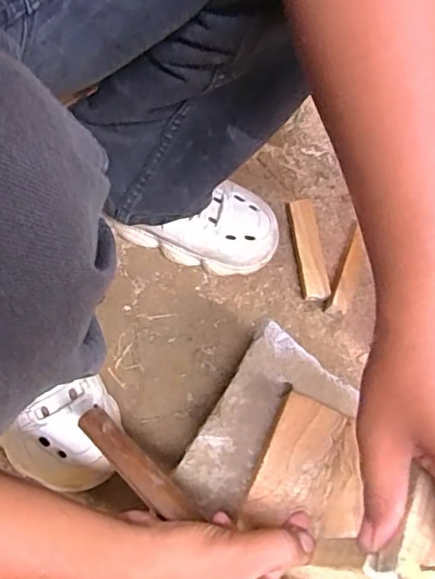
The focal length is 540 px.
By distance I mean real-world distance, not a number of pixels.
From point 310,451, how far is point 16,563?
251mm

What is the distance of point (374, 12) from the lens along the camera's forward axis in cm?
25.7

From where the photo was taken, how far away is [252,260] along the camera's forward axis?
607 mm

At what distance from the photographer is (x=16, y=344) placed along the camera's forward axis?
139mm

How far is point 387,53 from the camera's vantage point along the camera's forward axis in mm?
262

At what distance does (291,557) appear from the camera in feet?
1.12

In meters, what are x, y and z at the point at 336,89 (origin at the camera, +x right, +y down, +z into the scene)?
(0.057, -0.100, 0.280)

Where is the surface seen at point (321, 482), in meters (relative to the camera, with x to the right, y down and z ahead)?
(0.078, 0.150, 0.447)

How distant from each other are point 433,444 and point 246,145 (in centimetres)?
28.9

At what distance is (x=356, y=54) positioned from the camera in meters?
0.27

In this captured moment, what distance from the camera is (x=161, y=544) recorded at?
1.078 feet

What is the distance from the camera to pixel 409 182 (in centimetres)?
27.0

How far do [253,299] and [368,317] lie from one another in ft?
0.41

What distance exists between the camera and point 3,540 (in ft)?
0.91

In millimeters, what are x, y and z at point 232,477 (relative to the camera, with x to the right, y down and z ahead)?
(10, 157, 467)

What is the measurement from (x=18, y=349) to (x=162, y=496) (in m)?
0.28

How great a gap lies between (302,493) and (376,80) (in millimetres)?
311

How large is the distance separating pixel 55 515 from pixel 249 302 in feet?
1.19
